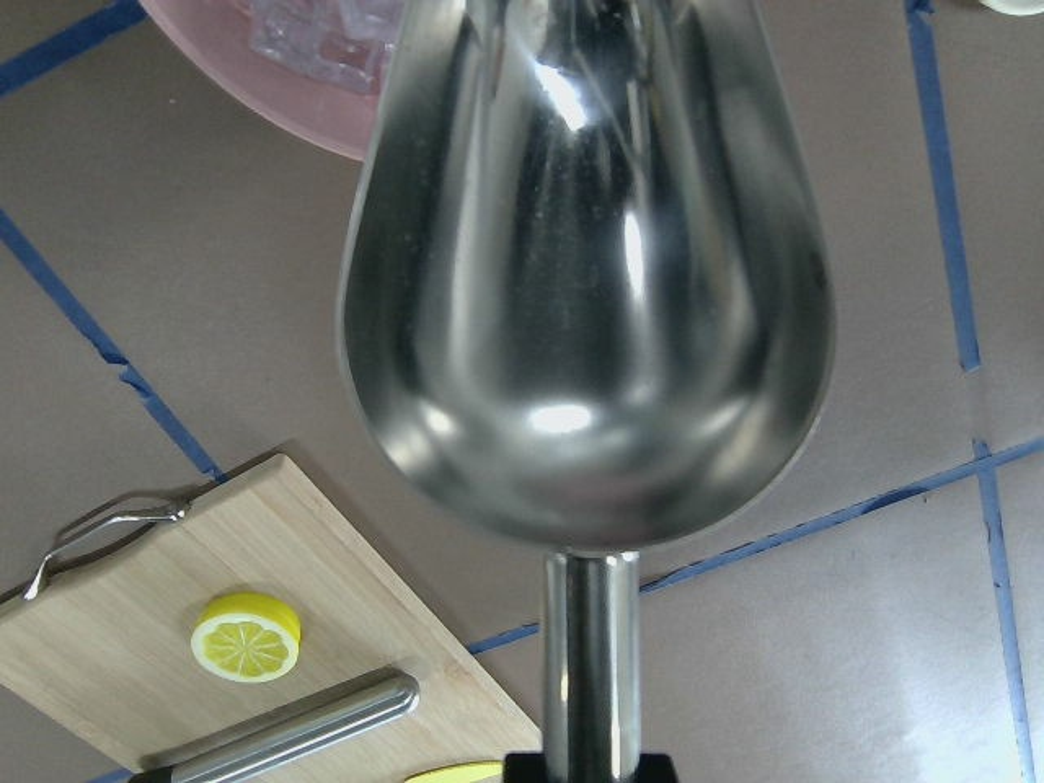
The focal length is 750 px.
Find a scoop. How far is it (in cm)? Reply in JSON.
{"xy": [589, 317], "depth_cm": 9.6}
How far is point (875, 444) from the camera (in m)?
0.432
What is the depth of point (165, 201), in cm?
33.2
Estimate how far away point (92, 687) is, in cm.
46.0
